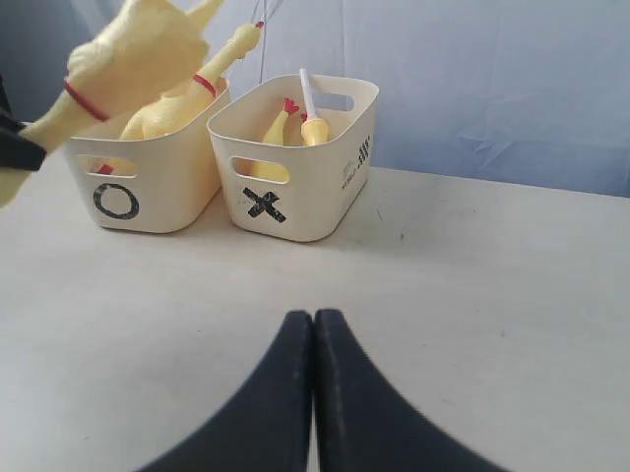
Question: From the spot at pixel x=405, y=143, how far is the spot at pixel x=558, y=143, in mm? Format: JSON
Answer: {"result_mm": 255}

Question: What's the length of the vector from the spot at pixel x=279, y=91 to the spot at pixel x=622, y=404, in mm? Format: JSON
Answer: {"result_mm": 581}

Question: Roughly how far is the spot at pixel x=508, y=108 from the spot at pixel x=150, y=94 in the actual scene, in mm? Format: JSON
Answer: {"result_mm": 618}

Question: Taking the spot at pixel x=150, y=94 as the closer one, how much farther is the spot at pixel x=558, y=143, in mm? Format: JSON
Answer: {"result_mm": 409}

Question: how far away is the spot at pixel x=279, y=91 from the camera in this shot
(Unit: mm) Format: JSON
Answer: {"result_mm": 752}

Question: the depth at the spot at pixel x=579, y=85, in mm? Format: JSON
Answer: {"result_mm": 751}

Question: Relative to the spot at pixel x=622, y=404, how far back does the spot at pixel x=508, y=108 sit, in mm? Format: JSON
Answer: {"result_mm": 386}

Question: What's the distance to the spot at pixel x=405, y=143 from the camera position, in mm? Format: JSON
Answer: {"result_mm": 909}

